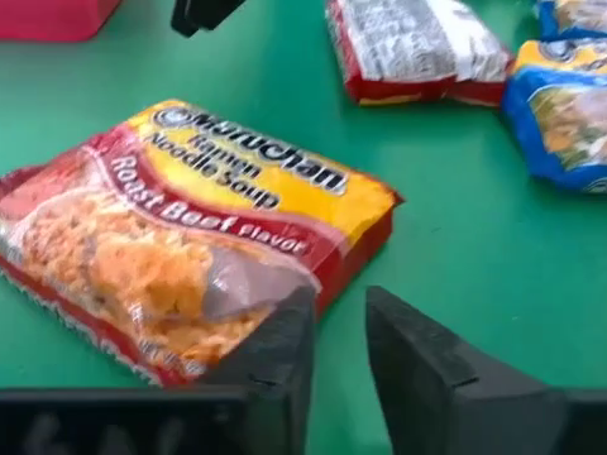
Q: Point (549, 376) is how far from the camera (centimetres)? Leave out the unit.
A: 13.8
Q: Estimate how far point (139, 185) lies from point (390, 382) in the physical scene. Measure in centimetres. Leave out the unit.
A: 11.7
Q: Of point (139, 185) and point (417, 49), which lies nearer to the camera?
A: point (139, 185)
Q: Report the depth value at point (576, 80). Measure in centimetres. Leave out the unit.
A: 21.5
